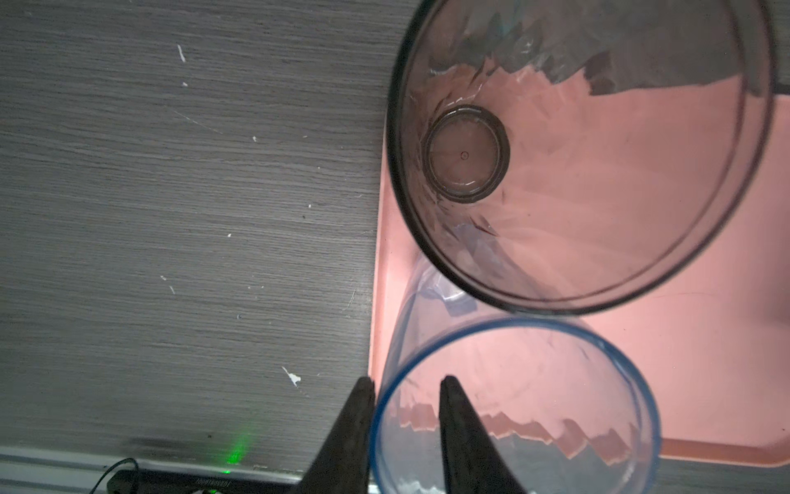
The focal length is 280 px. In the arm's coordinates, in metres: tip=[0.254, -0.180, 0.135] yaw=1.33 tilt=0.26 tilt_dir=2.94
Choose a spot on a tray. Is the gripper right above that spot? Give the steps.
Tray: at (703, 335)
Spot straight below the gripper: (403, 269)
Error right in the picture ≈ 0.248 m
Error up in the picture ≈ -0.052 m
Picture right, in the arm's axes = (cos(yaw), sin(yaw)) = (cos(1.33), sin(1.33)) = (0.238, 0.971)
Picture up, in the arm's axes = (-sin(yaw), cos(yaw)) = (-0.971, 0.238)
Move = error right × picture right + error up × picture up = 0.248 × (0.238, 0.971) + (-0.052) × (-0.971, 0.238) = (0.110, 0.228) m
Target = tip + move = (0.254, -0.180) + (0.110, 0.228) = (0.364, 0.048) m
Length of the move = √(0.110² + 0.228²) = 0.253 m
Lined up (within 0.02 m)? 0.253 ≥ 0.02, so no
